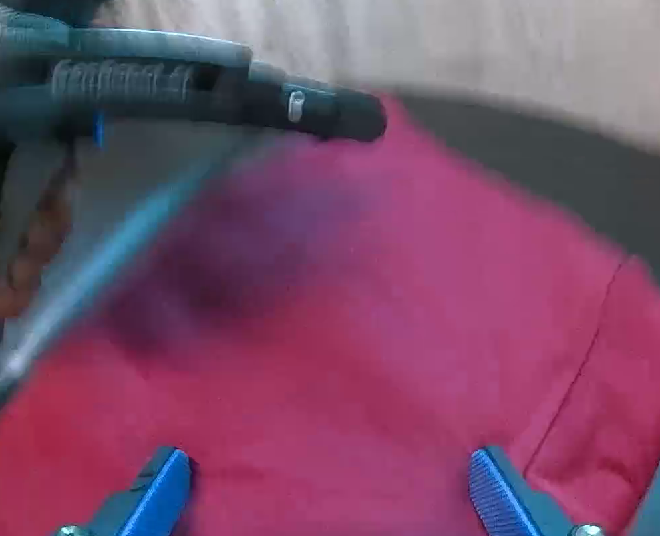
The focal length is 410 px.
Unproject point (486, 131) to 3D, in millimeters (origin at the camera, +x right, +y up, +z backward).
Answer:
(168, 154, -410)

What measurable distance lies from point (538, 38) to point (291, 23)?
0.342 metres

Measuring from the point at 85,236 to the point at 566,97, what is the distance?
0.590 metres

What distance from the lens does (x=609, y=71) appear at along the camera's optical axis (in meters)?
0.383

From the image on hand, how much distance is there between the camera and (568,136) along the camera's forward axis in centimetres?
39.4

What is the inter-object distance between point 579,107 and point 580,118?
0.63 inches

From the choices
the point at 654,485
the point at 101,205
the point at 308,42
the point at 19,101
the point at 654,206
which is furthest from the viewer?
the point at 308,42

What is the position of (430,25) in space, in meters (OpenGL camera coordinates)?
(0.128, 0.323, -0.462)

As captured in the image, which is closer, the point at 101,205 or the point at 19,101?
the point at 19,101

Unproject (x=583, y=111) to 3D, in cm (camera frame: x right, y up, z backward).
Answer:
(32.4, 21.8, -43.6)

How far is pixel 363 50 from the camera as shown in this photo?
0.526m

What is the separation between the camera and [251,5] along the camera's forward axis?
53.5 centimetres

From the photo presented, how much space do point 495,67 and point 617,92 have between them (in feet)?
0.536

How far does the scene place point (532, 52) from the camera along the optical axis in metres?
0.422

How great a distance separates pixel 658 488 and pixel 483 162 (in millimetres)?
306

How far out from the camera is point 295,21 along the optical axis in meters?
0.531

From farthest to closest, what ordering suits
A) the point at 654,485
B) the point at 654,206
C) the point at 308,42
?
1. the point at 308,42
2. the point at 654,206
3. the point at 654,485

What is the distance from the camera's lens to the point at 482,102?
47.6 cm

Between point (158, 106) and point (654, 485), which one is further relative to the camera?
point (654, 485)

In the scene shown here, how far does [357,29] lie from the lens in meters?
0.507

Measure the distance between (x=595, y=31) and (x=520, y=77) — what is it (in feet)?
0.414

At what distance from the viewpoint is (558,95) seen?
17.37 inches
